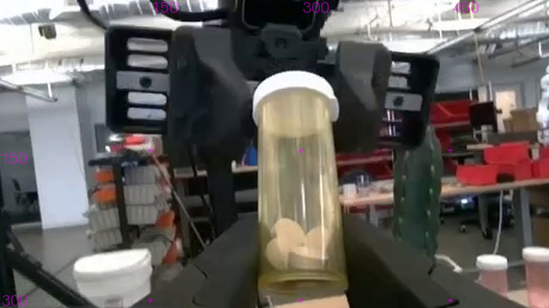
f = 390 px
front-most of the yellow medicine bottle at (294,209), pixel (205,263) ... Pixel (205,263).
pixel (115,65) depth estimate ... 20 cm.
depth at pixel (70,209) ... 492 cm.
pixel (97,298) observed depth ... 213 cm.
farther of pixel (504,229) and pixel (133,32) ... Pixel (504,229).
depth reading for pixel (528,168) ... 268 cm.
